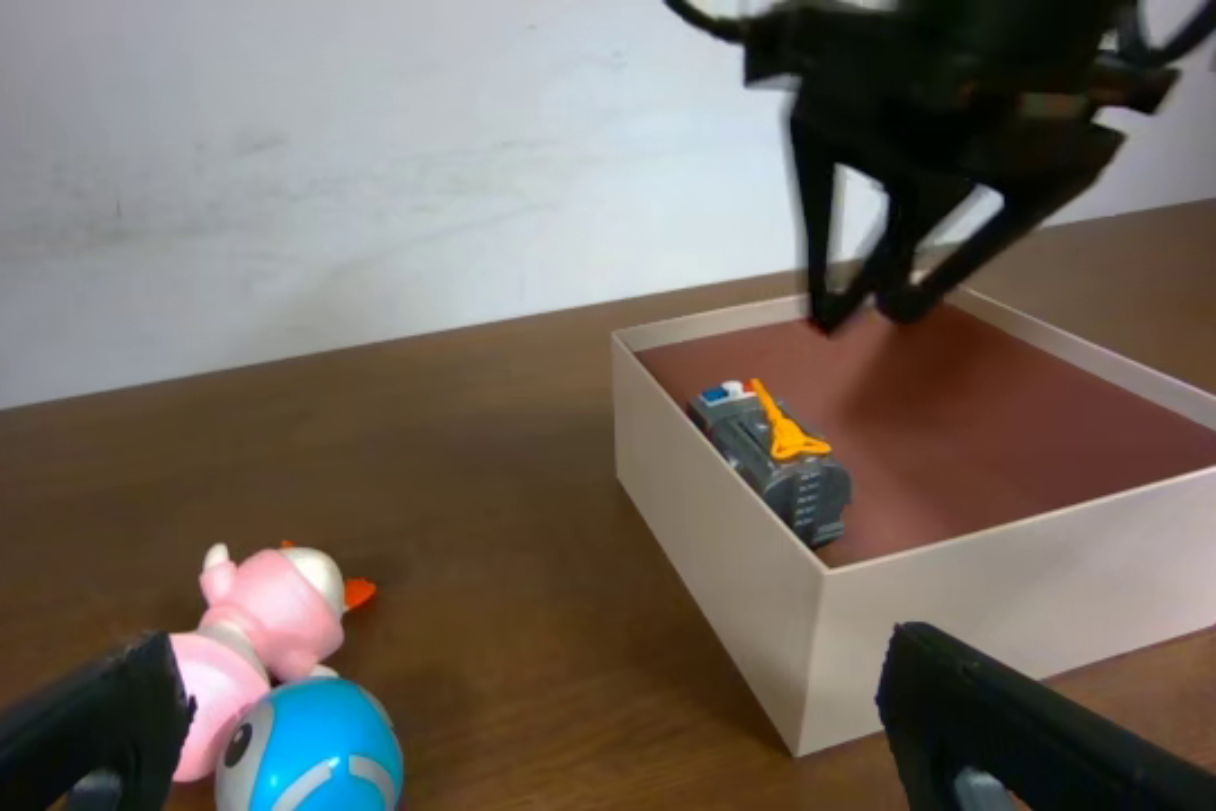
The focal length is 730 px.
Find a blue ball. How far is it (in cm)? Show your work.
Location: (309, 755)
Edge pixels: (228, 744), (397, 744)
Span in pixels = 397 - 228 = 169 px
True span ≈ 5.2 cm
Depth = focal length * true span / span in pixels = 730 * 5.2 / 169 = 22.5 cm
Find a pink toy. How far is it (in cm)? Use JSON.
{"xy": [271, 629], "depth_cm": 29.8}
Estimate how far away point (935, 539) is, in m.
0.357
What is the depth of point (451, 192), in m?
0.584
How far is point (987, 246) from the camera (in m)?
0.253
